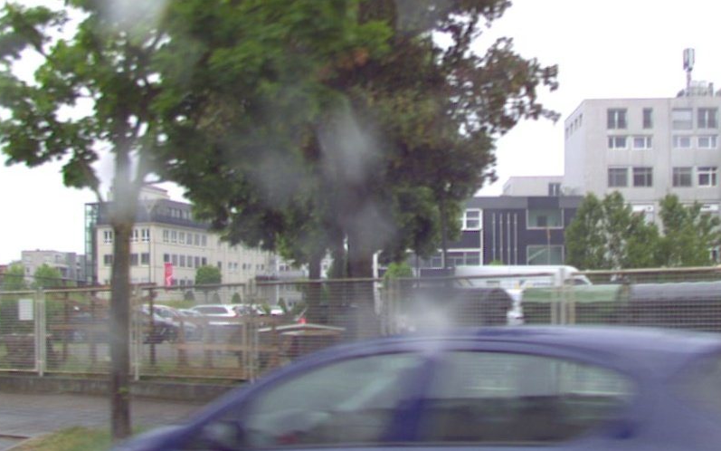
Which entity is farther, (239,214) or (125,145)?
(239,214)

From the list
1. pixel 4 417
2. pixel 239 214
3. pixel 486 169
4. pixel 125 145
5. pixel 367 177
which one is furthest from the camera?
pixel 239 214

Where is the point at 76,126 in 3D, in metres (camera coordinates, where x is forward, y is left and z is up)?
(10.00, 3.10, 1.03)

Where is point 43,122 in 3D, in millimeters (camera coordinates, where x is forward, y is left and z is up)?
(9905, 3428, 1062)

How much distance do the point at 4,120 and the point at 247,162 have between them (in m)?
2.71

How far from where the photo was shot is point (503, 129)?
1567 centimetres

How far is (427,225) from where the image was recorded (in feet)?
73.5

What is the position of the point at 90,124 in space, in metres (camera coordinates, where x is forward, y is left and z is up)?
(9.87, 2.91, 1.04)

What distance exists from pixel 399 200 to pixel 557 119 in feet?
16.0

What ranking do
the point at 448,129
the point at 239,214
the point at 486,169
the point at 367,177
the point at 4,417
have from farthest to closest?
the point at 239,214 > the point at 486,169 > the point at 367,177 > the point at 448,129 > the point at 4,417

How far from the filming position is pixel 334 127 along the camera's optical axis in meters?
13.2

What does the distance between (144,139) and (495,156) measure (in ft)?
34.2

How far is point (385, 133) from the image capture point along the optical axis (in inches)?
537

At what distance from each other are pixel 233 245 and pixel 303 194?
2.32m

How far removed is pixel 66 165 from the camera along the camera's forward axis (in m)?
9.99

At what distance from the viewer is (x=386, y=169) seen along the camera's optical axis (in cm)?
1631

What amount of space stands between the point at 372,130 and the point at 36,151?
16.2ft

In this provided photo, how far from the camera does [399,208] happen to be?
66.8 ft

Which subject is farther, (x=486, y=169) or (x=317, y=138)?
(x=486, y=169)

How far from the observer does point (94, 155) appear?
33.3ft

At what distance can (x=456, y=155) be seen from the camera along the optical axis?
716 inches

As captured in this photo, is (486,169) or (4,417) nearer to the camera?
(4,417)

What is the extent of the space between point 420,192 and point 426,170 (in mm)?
4631
